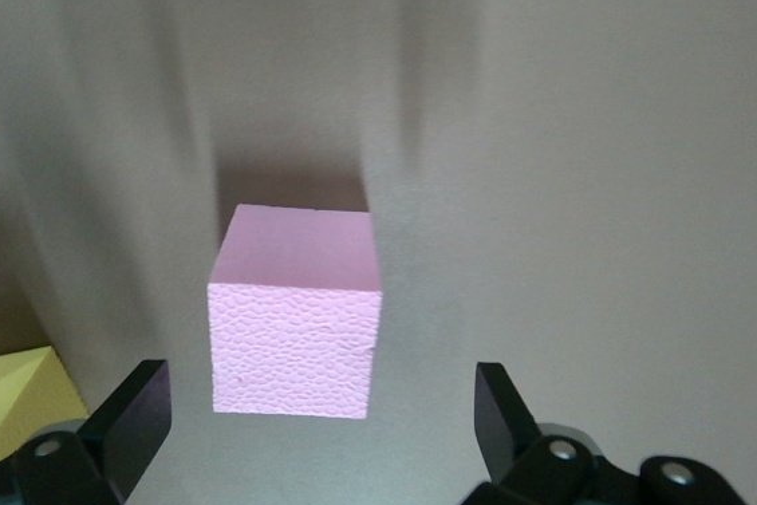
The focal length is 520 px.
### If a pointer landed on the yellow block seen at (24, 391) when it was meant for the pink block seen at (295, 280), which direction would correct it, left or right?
right

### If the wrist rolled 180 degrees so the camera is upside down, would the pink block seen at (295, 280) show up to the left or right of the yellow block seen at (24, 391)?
left

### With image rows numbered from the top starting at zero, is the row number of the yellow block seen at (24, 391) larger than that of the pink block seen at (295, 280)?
yes

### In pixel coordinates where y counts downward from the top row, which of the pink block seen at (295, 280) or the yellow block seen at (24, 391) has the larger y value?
the yellow block

